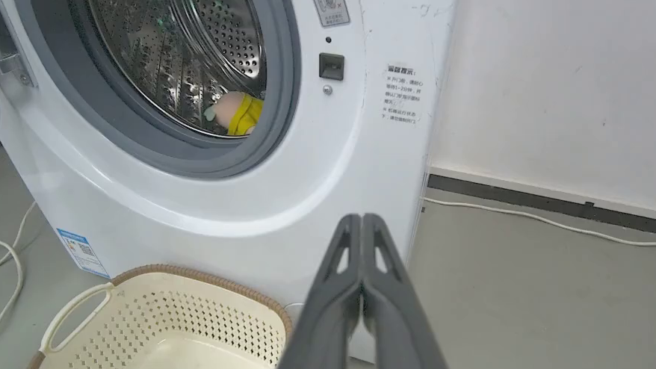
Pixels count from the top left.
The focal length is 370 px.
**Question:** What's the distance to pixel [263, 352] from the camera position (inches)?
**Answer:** Approximately 23 in.

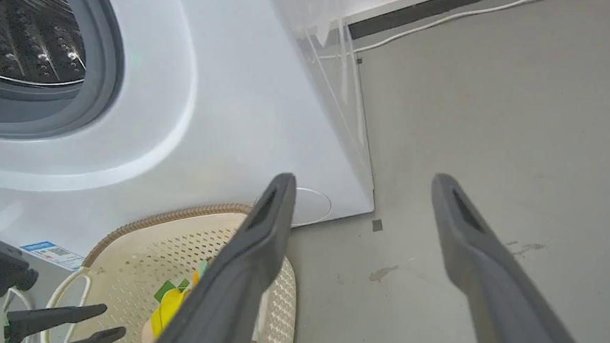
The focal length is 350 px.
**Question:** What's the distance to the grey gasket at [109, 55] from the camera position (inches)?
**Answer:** Approximately 14 in.

